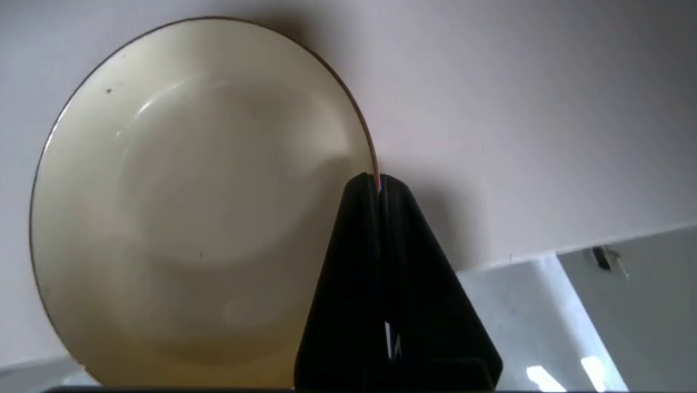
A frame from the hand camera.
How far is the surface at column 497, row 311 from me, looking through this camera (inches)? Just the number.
20.5
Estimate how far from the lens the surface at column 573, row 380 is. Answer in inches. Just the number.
19.3
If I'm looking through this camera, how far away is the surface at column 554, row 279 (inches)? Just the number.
20.1
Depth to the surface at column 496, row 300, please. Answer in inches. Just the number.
20.6
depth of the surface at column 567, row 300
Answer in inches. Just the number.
19.8
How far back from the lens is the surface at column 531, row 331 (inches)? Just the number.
20.0
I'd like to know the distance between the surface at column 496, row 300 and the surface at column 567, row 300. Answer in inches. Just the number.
3.7
